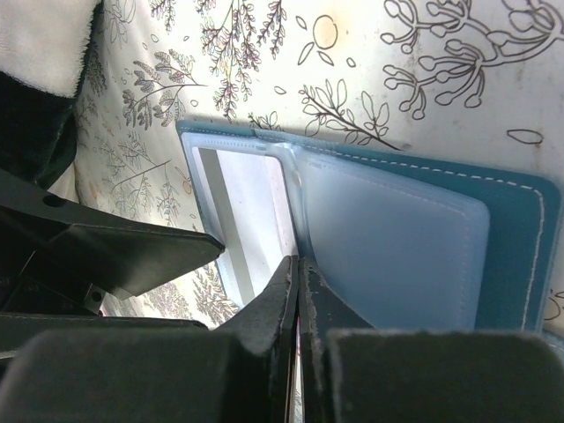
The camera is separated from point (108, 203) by 373mm.
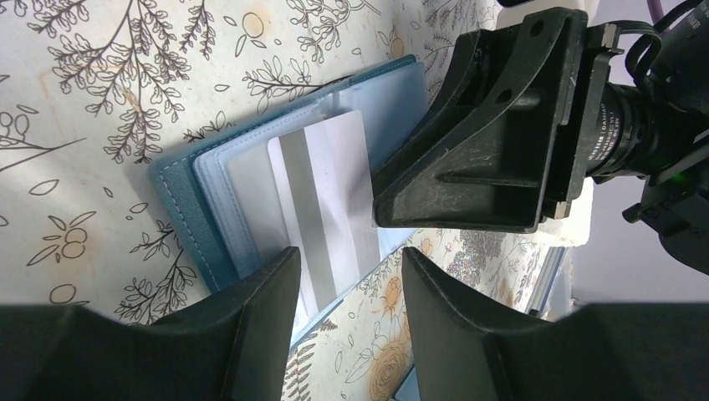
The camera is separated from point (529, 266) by 472mm.
